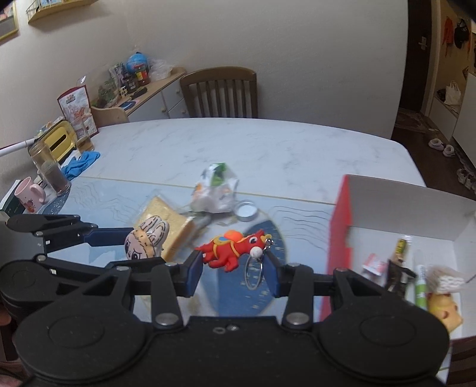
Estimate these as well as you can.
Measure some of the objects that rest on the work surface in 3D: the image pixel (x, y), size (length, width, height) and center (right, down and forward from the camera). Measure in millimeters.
- crumpled plastic bag: [214, 193], [111, 62, 66], [-34, -10, 391] mm

